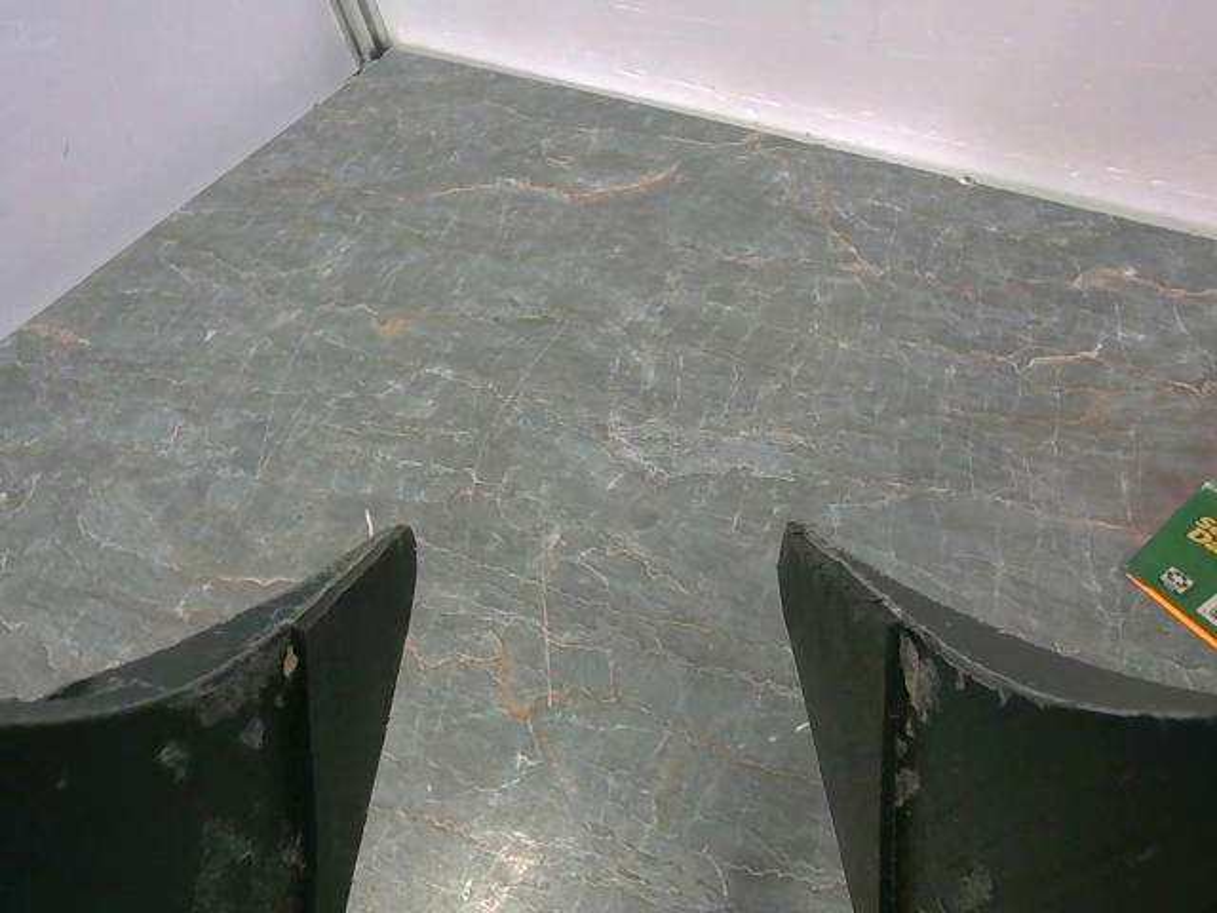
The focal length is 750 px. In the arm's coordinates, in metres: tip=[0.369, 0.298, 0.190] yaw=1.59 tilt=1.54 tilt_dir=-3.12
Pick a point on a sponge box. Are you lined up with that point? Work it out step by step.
Sponge box: at (1172, 569)
Spot straight below the gripper: (663, 779)
Offset right in the picture ≈ 0.201 m
Offset up in the picture ≈ 0.057 m
Picture right, in the arm's axes = (cos(yaw), sin(yaw)) = (cos(1.59), sin(1.59)) = (-0.019, 1.000)
Picture up, in the arm's axes = (-sin(yaw), cos(yaw)) = (-1.000, -0.019)
Move = offset right × picture right + offset up × picture up = 0.201 × (-0.019, 1.000) + 0.057 × (-1.000, -0.019) = (-0.061, 0.200) m
Goal = tip + move = (0.369, 0.298) + (-0.061, 0.200) = (0.308, 0.498) m
Length of the move = √((-0.061)² + 0.200²) = 0.209 m
Lined up (within 0.02 m)? 0.209 ≥ 0.02, so no
